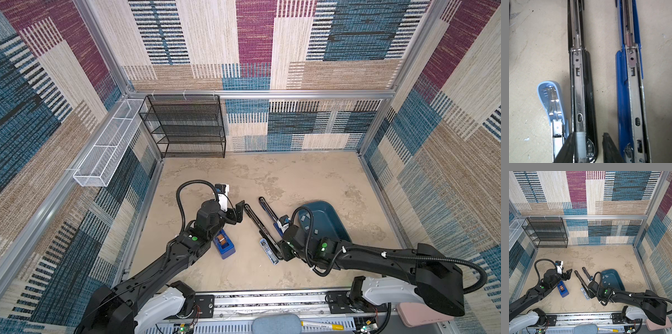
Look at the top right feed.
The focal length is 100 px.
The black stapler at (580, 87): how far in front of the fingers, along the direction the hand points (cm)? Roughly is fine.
Approximately 5 cm.
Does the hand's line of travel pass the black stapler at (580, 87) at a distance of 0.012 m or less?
No.
